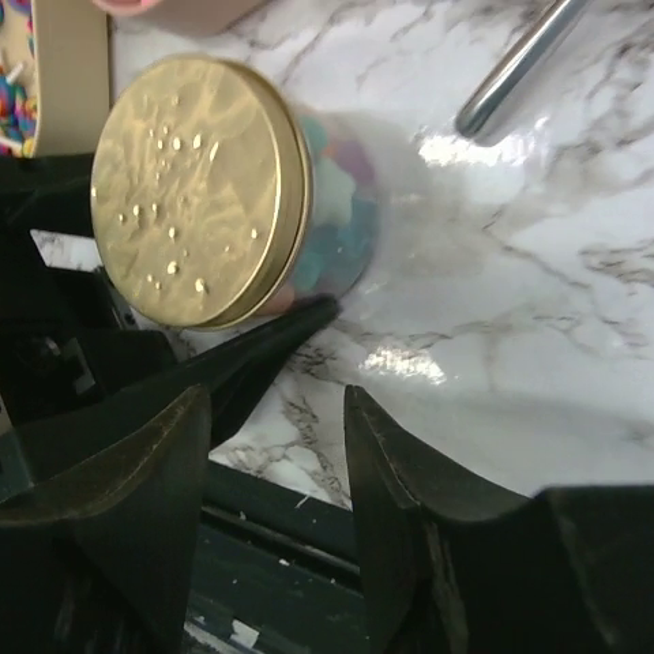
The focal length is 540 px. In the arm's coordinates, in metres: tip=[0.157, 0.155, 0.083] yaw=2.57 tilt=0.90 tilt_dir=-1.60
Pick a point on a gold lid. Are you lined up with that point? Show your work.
Gold lid: pixel (202, 183)
Going straight down, the gripper lands at: (383, 358)
Offset right in the image ≈ -0.027 m
Offset up in the image ≈ 0.061 m
Image right, in the arm's axes = (cos(yaw), sin(yaw)) = (cos(2.57), sin(2.57)) = (-0.841, 0.541)
Image up, in the arm's axes = (-sin(yaw), cos(yaw)) = (-0.541, -0.841)
Move = offset right × image right + offset up × image up = -0.027 × (-0.841, 0.541) + 0.061 × (-0.541, -0.841) = (-0.010, -0.066) m
Goal = tip + move = (0.157, 0.155) + (-0.010, -0.066) = (0.147, 0.089) m
Distance to move = √((-0.010)² + (-0.066)²) = 0.067 m
Lined up (within 0.02 m)? 0.067 ≥ 0.02, so no
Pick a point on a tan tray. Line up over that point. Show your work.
Tan tray: pixel (66, 74)
Going straight down, the gripper lands at: (383, 358)
Offset right in the image ≈ -0.138 m
Offset up in the image ≈ 0.123 m
Image right, in the arm's axes = (cos(yaw), sin(yaw)) = (cos(2.57), sin(2.57)) = (-0.841, 0.541)
Image up, in the arm's axes = (-sin(yaw), cos(yaw)) = (-0.541, -0.841)
Move = offset right × image right + offset up × image up = -0.138 × (-0.841, 0.541) + 0.123 × (-0.541, -0.841) = (0.050, -0.178) m
Goal = tip + move = (0.157, 0.155) + (0.050, -0.178) = (0.207, -0.023) m
Distance to move = √(0.050² + (-0.178)²) = 0.185 m
Lined up before the move (within 0.02 m)? 0.185 ≥ 0.02, so no
